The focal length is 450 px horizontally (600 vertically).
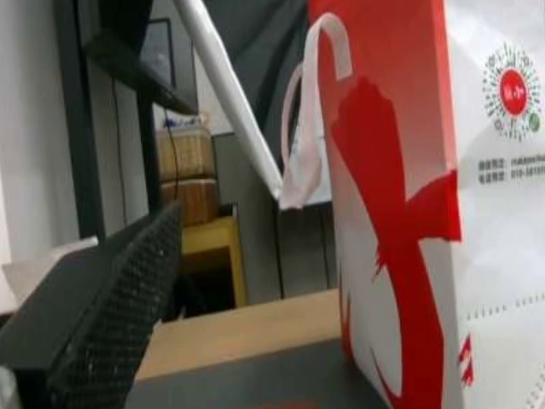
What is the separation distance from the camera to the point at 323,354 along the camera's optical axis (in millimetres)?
560

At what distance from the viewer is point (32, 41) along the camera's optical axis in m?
1.011

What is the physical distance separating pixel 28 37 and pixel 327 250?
83.68 inches

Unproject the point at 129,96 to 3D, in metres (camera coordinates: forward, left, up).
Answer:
(1.354, 0.410, 0.237)

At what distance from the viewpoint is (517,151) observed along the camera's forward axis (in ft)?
0.808

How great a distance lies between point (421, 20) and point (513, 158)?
0.269ft

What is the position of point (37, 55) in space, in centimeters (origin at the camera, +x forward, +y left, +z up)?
(102.2, 50.1, 24.2)

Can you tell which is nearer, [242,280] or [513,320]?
[513,320]

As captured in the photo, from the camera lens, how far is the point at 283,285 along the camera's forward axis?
9.636ft

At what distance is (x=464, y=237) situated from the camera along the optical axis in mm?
244

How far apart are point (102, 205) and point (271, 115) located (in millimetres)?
399

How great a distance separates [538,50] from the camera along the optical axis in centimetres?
24.9

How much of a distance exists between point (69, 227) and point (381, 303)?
901 millimetres

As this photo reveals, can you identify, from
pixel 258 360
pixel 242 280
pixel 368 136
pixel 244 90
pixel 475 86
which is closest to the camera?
pixel 475 86

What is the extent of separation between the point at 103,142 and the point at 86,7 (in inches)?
11.96

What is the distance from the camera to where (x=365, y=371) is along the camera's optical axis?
427 mm

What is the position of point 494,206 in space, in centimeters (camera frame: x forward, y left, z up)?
(24.5, -12.9, -0.1)

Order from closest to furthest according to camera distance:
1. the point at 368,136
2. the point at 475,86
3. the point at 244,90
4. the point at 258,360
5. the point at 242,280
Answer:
the point at 475,86, the point at 368,136, the point at 258,360, the point at 244,90, the point at 242,280

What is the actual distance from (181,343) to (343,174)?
0.456 m

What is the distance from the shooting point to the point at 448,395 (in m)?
0.257

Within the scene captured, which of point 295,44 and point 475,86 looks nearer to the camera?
point 475,86

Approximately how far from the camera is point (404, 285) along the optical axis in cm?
29.8
